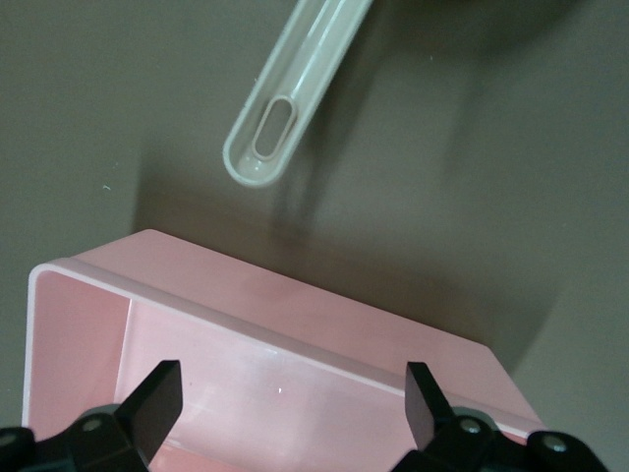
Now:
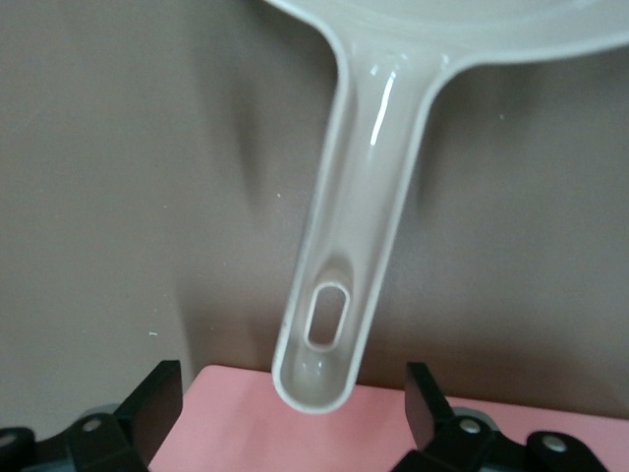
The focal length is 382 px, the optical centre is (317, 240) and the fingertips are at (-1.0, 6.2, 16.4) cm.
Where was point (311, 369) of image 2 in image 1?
[252, 163]
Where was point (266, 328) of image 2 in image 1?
[210, 201]
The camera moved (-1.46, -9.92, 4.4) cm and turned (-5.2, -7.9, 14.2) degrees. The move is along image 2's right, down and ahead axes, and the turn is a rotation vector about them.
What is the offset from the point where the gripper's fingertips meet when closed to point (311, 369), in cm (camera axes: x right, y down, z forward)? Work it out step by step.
Same point in image 1: (252, 163)
Lens distortion: small
Without the rotation = (252, 163) rotated by (5.2, 7.9, -14.2) degrees = (283, 140)
Parallax in y = 140 − 369 = -229 px
Pixels from centre = 140 − 240 = -100 px
Depth = (focal length × move down − pixels from centre × move ahead) ÷ parallax = (382 × (-9.92) − (-100) × 4.4) ÷ (-229) = (-3789.44 − (-440)) ÷ (-229) = -3349.44 ÷ (-229) = 14.6 cm
Right of the camera = (x − centre x) × depth ÷ focal length = (311 − 317) × 14.6 ÷ 382 = -0.2 cm
Down from the camera = (y − centre y) × depth ÷ focal length = (369 − 240) × 14.6 ÷ 382 = 4.9 cm
From the fingertips = (right, down, depth) − fingertips = (-0.2, 4.9, 14.6) − (-1.0, 6.2, 16.4) = (0.8, -1.3, -1.8) cm
Would the fingertips close on that exact spot? maybe
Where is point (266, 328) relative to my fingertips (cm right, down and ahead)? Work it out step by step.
Same point in image 1: (210, 201)
Lens distortion: small
Without the rotation = (210, 201) rotated by (5.2, 7.9, -14.2) degrees = (253, 188)
Parallax in y = 188 − 328 = -140 px
Pixels from centre = 188 − 240 = -52 px
Depth = (focal length × move down − pixels from centre × move ahead) ÷ parallax = (382 × (-9.92) − (-52) × 4.4) ÷ (-140) = (-3789.44 − (-228.8)) ÷ (-140) = -3560.64 ÷ (-140) = 25.4 cm
Right of the camera = (x − centre x) × depth ÷ focal length = (266 − 317) × 25.4 ÷ 382 = -3.4 cm
Down from the camera = (y − centre y) × depth ÷ focal length = (328 − 240) × 25.4 ÷ 382 = 5.9 cm
From the fingertips = (right, down, depth) − fingertips = (-3.4, 5.9, 25.4) − (-1.0, 6.2, 16.4) = (-2.4, -0.3, 9.0) cm
Would the fingertips close on that exact spot? no
